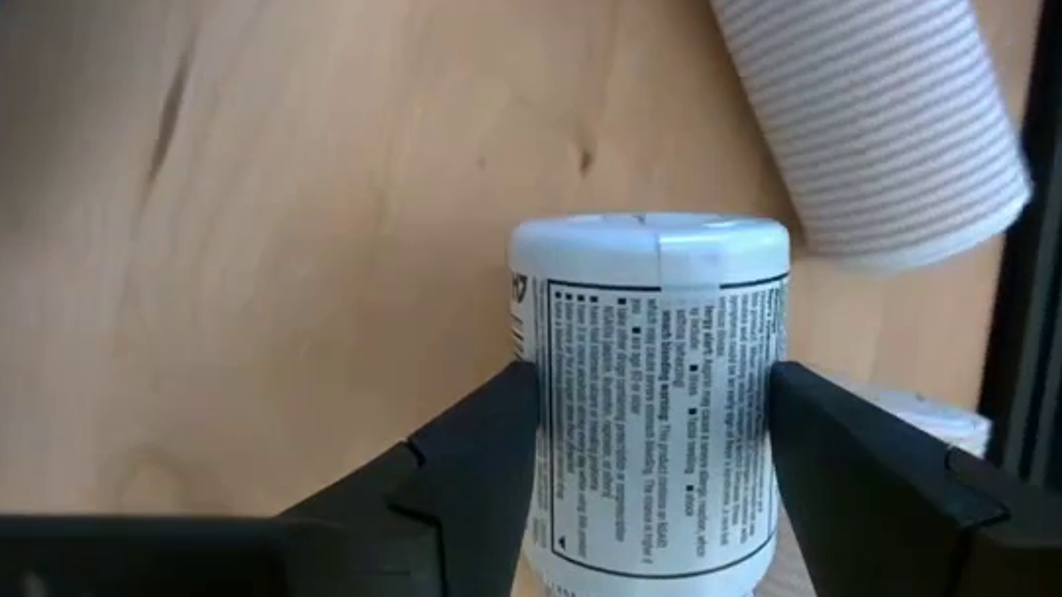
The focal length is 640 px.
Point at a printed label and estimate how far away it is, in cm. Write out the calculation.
Location: (656, 480)
Edges: (644, 576), (649, 287)
Size in the image = sqrt((649 - 644)^2 + (576 - 287)^2) = 289 px
Real size ≈ 4.5 cm
Distance = focal length * real size / size in the image = 640 * 4.5 / 289 = 10.0 cm
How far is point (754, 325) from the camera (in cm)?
9.7
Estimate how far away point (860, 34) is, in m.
0.127
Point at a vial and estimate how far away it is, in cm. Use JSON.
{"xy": [648, 291], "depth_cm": 9.1}
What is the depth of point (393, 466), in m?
0.068
